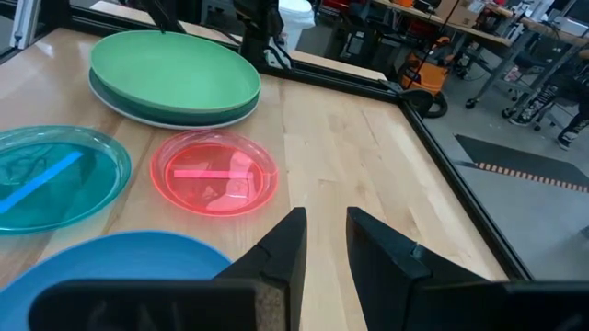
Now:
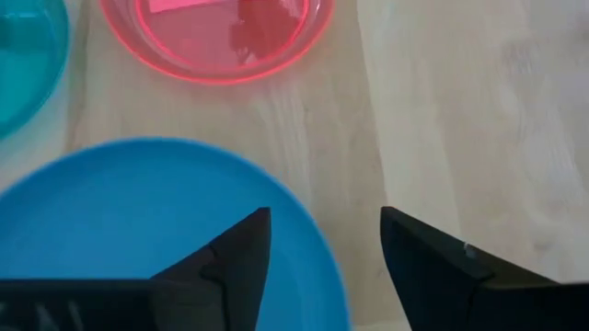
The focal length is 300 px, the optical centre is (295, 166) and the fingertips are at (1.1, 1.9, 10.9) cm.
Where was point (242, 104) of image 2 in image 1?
[217, 229]
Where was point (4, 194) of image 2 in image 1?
[59, 253]
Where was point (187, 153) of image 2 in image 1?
[182, 243]
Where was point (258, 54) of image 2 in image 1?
[229, 205]
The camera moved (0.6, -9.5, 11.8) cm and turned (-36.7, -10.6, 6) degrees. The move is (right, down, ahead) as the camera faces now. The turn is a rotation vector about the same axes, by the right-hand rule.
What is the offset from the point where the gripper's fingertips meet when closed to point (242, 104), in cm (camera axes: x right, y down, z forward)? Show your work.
Same point in image 1: (217, 229)
Lens distortion: small
Corrected for the turn = (217, 229) rotated by (36.7, 10.6, -6) degrees = (269, 34)
Shift in y = 34 - 104 = -70 px
Pixels from centre = 34 - 166 = -132 px
Depth = (focal length * move down - pixels from centre * move ahead) / shift = (300 * (-9.5) - (-132) * 11.8) / (-70) = (-2850 - (-1557.6)) / (-70) = -1292.4 / (-70) = 18.5 cm
Right of the camera = (x - centre x) * depth / focal length = (242 - 295) * 18.5 / 300 = -3.3 cm
Down from the camera = (y - centre y) * depth / focal length = (104 - 166) * 18.5 / 300 = -3.8 cm
Offset = (right, down, depth) - fingertips = (-3.3, -3.8, 18.5) - (1.1, 1.9, 10.9) = (-4.4, -5.7, 7.6) cm
If I closed now, would that point be between the fingertips? no
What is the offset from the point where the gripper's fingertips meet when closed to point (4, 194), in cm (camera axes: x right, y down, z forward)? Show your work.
Same point in image 1: (59, 253)
Lens distortion: small
Corrected for the turn = (59, 253) rotated by (36.7, 10.6, -6) degrees = (137, 75)
Shift in x = 137 - 4 = 133 px
Pixels from centre = 137 - 295 = -158 px
Depth = (focal length * move right - pixels from centre * move ahead) / shift = (300 * 0.6 - (-158) * 11.8) / 133 = (180 - (-1864.4)) / 133 = 2044.4 / 133 = 15.4 cm
Right of the camera ~ -15.1 cm
Down from the camera ~ 1.4 cm
Offset = (right, down, depth) - fingertips = (-15.1, 1.4, 15.4) - (1.1, 1.9, 10.9) = (-16.2, -0.5, 4.5) cm
If I closed now, would that point be between the fingertips? no
